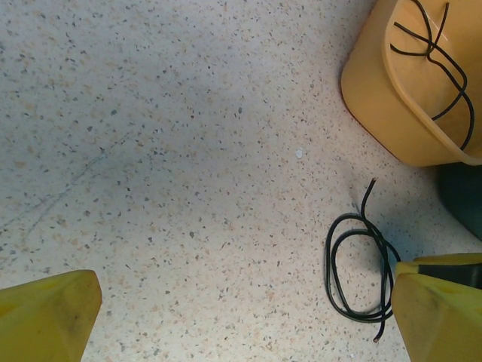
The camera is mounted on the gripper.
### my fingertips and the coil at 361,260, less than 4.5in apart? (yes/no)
no

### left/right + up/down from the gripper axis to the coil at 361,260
right: 4.1in; down: 4.4in

